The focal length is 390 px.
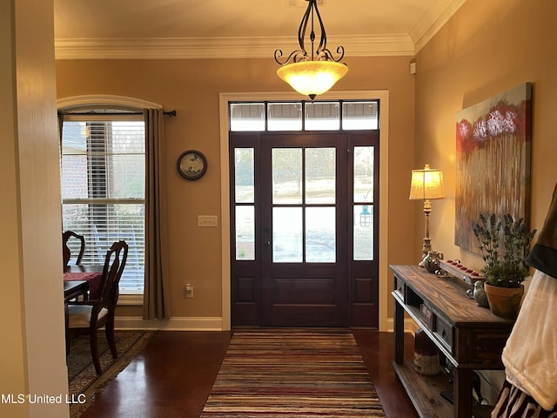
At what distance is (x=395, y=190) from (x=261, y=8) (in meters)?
2.15

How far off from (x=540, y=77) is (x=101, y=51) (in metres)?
3.86

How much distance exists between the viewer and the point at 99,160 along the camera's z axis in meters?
4.18

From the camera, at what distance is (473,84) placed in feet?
8.75

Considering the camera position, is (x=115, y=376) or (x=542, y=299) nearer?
(x=542, y=299)

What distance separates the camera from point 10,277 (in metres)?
1.24

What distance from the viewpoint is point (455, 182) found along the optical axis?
294cm

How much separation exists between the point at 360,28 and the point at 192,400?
138 inches

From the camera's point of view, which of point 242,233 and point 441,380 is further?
point 242,233

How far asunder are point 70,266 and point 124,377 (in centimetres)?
130

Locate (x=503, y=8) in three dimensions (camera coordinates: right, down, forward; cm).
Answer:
(133, -118, 229)

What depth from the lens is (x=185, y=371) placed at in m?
3.24

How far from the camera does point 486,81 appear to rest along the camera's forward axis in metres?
2.48

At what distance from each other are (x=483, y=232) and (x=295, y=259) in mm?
2341

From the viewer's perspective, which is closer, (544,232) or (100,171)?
(544,232)

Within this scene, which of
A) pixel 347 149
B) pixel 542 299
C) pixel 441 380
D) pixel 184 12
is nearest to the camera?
pixel 542 299

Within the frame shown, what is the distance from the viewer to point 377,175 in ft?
13.3

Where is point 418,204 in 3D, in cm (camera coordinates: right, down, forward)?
(140, -5, 391)

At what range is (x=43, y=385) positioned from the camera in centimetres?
137

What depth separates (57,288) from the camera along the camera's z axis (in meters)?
1.48

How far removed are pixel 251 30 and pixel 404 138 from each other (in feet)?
6.08

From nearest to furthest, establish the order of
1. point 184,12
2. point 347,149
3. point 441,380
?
point 441,380, point 184,12, point 347,149

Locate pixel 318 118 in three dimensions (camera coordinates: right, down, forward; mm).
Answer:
(424, -944, 4082)
